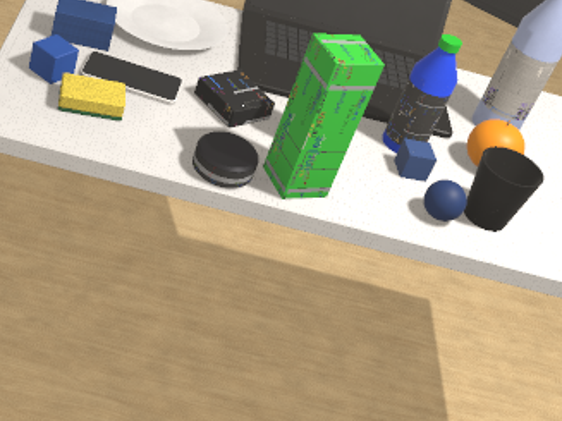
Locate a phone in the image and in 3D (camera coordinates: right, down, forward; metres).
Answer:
(133, 78), at (-0.214, -0.192, 1.379)

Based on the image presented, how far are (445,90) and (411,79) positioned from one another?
0.05m

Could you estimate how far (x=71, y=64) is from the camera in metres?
1.33

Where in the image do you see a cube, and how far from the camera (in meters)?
[54, 59], 1.293 meters

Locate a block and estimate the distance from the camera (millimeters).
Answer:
[85, 23], 1393 millimeters

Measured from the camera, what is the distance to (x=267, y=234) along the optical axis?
2.58 m

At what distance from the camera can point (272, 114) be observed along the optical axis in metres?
1.43

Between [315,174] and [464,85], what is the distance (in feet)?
1.70

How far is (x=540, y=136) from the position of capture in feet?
5.32

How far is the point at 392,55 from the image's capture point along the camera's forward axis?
1.66m

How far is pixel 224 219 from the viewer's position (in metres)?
2.57

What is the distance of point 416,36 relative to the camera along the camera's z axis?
1687 mm

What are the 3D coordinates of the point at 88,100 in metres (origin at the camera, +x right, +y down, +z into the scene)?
(-0.259, -0.148, 1.273)

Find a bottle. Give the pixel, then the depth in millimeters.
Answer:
(533, 52), 1478 millimeters

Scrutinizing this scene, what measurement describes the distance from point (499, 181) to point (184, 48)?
0.51 metres

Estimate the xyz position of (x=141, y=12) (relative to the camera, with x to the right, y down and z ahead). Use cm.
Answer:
(-22.5, -32.2, 153.9)

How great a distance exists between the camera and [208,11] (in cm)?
158.8

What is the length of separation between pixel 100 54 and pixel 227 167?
0.31 m
